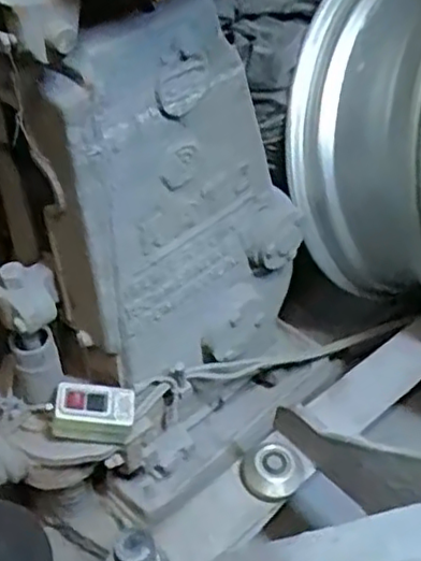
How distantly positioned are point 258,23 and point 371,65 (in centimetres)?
14.1

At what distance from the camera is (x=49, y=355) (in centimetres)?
70.5

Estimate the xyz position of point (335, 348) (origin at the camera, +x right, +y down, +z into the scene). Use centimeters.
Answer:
(17.4, 9.5, 97.8)

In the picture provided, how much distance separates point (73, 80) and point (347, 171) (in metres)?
0.374

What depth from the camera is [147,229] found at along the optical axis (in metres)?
0.654

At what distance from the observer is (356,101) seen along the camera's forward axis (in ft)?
2.513

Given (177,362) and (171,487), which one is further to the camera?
(171,487)

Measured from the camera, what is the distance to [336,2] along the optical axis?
0.786 meters

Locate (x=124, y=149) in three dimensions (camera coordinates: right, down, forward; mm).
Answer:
(-72, -109, 581)

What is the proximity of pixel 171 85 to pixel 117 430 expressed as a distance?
1.170 feet

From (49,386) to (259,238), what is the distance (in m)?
0.285

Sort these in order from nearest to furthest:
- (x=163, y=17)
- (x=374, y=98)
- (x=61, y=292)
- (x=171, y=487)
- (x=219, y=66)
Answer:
(x=163, y=17) → (x=219, y=66) → (x=61, y=292) → (x=374, y=98) → (x=171, y=487)

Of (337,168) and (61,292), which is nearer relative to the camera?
(61,292)

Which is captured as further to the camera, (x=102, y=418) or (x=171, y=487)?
(x=171, y=487)

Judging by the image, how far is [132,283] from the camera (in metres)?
0.670

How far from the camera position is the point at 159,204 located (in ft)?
2.119

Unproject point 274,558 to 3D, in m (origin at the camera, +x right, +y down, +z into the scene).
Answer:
(0.058, 0.254, 0.638)

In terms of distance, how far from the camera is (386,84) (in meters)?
0.746

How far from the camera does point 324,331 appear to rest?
120.5 cm

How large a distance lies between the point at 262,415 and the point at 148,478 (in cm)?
18.4

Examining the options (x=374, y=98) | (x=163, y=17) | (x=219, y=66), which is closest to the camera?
(x=163, y=17)

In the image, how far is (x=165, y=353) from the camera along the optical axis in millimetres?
773

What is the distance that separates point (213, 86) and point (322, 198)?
0.778 feet
